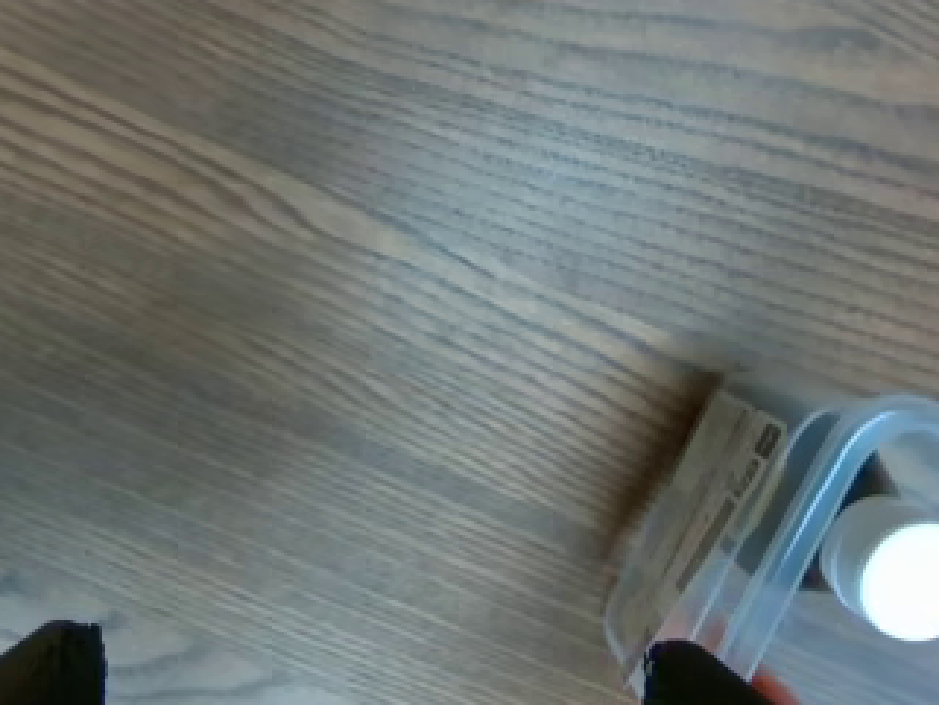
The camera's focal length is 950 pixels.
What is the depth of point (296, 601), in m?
0.333
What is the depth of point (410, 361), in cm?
32.1
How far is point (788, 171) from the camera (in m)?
0.319
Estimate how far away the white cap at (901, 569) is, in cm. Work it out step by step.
True span ~ 2.7 cm
Opposite edges: (874, 624), (926, 520)
Apparent span = sqrt((926 - 874)**2 + (624 - 520)**2) = 116 px
Depth = focal length * true span / apparent span = 950 * 2.7 / 116 = 22.1 cm
